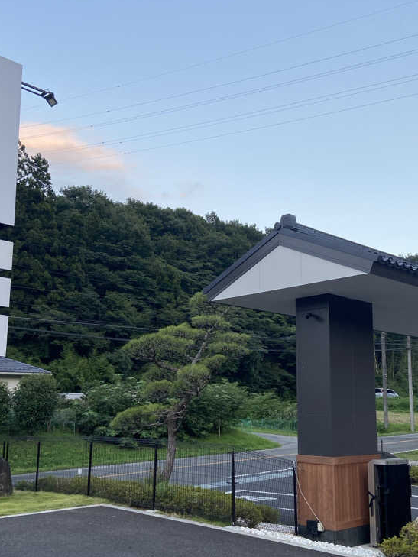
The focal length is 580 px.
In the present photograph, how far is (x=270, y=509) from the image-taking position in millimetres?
11472

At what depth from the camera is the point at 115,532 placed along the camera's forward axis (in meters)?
9.82

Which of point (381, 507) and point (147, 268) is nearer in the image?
point (381, 507)

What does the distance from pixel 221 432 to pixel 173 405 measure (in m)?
19.3

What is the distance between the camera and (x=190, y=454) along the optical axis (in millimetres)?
23510

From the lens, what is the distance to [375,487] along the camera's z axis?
10087mm

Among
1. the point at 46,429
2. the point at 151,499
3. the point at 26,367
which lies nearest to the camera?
the point at 151,499

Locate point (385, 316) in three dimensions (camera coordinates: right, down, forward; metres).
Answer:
(4.07, 0.89, 13.43)

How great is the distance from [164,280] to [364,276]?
5537cm

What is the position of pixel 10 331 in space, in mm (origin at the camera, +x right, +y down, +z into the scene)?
(-17514, 4736, 50897)

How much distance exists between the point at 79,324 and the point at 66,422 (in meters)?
23.9

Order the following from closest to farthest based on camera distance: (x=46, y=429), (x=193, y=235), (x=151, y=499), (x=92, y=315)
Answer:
1. (x=151, y=499)
2. (x=46, y=429)
3. (x=92, y=315)
4. (x=193, y=235)

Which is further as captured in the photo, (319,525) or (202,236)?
(202,236)

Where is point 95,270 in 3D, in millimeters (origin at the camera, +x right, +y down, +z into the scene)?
(-11975, -840, 61221)

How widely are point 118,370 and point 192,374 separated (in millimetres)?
37716

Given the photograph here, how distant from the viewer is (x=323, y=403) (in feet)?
34.5

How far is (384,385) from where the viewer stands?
143 feet

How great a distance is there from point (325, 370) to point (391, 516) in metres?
2.75

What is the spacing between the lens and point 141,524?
10.4 m

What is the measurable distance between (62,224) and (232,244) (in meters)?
22.0

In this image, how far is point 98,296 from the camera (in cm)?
5820

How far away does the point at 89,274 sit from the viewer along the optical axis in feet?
199

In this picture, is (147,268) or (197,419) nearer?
(197,419)
